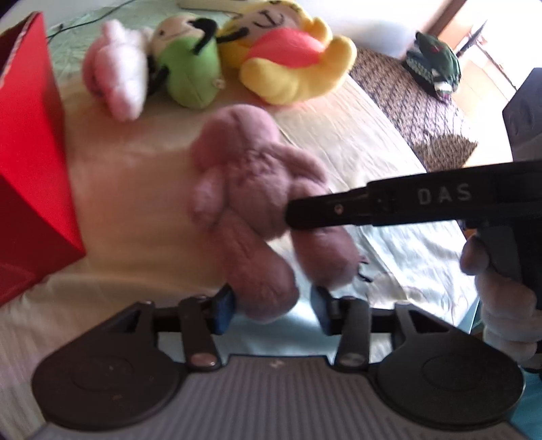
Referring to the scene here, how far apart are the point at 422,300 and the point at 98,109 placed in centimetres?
38.7

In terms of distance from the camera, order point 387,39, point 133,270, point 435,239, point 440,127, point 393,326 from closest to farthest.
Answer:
point 393,326, point 133,270, point 435,239, point 440,127, point 387,39

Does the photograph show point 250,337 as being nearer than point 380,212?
No

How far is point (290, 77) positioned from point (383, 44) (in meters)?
0.974

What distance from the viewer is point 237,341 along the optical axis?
158 mm

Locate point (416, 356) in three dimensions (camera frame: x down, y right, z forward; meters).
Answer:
(0.037, 0.038, 0.057)

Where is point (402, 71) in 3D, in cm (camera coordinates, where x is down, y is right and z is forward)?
(-60.6, 48.2, 77.7)

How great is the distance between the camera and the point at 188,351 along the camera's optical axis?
0.064 meters

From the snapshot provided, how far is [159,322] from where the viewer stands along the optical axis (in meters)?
0.085

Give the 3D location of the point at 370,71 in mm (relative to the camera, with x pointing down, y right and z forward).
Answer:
(-483, 281, 654)

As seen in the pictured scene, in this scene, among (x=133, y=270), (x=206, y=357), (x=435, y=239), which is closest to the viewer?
(x=206, y=357)

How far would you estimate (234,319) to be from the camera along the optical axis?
16.2cm

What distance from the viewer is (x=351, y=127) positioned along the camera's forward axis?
0.284 m

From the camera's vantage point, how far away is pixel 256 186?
0.140 meters

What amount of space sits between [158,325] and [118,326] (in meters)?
0.017

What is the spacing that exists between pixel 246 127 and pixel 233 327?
13.3 centimetres

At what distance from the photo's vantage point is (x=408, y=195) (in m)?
0.083

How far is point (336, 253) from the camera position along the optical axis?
0.126m

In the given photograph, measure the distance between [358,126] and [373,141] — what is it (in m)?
0.026

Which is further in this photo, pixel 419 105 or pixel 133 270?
pixel 419 105

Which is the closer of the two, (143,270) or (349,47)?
(143,270)

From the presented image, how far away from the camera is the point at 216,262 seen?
0.174 meters

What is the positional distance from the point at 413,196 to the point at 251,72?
0.179 metres
